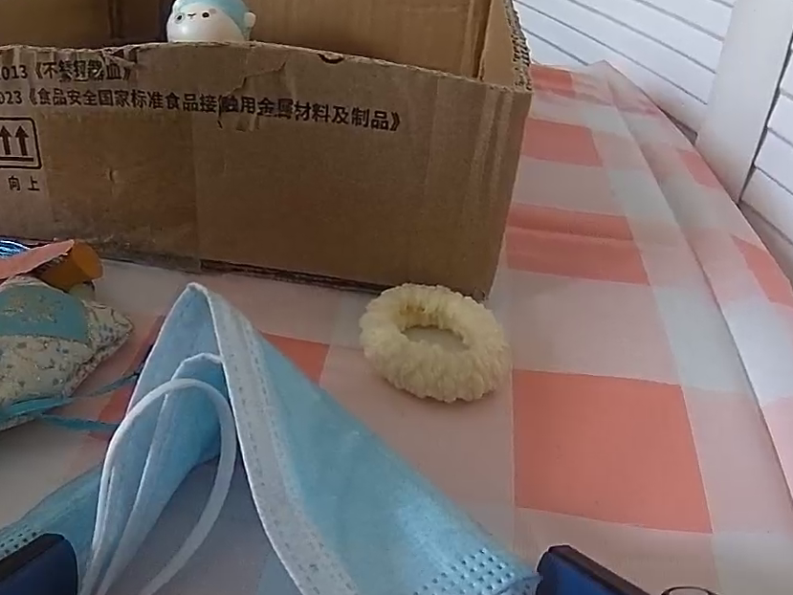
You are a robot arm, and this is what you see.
Imagine walking toward the camera from a point far beyond both objects along its line of sight. Which would you reach second, the blue face mask near (399, 574) or the cream scrunchie near (430, 371)?
The blue face mask.
In a re-render with exponential distance fog, which would show stronger contrast, the blue face mask near (399, 574) or the cream scrunchie near (430, 371)?
The blue face mask.
